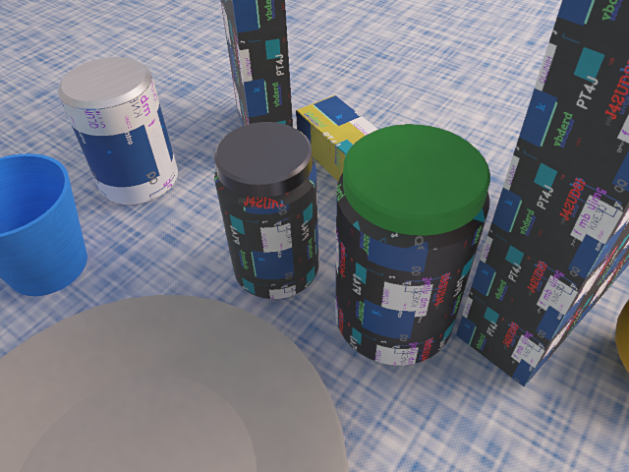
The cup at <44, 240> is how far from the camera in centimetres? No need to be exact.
38

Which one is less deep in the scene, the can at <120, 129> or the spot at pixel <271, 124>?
spot at pixel <271, 124>

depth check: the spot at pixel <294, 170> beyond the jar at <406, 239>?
Yes

